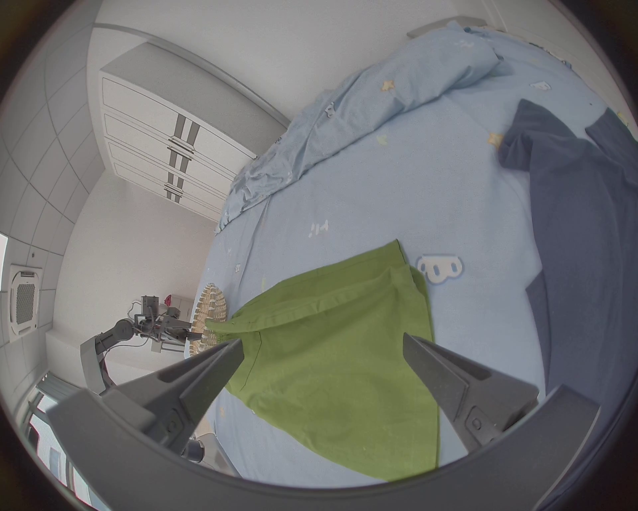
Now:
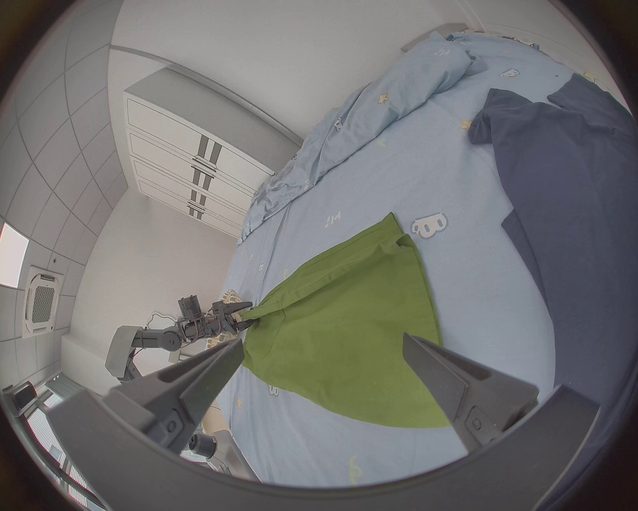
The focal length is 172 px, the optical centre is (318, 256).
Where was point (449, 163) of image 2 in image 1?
[471, 185]
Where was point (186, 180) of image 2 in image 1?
[163, 162]
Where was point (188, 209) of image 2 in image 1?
[165, 193]
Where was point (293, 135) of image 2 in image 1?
[279, 115]
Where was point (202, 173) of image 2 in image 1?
[179, 154]
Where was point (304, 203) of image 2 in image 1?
[287, 200]
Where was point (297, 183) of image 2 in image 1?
[278, 174]
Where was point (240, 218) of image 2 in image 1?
[220, 202]
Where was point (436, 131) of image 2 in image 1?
[454, 137]
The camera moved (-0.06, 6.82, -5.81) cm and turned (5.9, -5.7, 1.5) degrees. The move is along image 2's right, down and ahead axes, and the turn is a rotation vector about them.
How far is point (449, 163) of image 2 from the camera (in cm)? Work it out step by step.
Same point in image 1: (471, 185)
Lens distortion: too large to triangulate
Depth by eye: about 20.8 cm
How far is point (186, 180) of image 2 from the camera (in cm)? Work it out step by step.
Same point in image 1: (163, 162)
Lens distortion: too large to triangulate
Depth by eye: about 142.8 cm
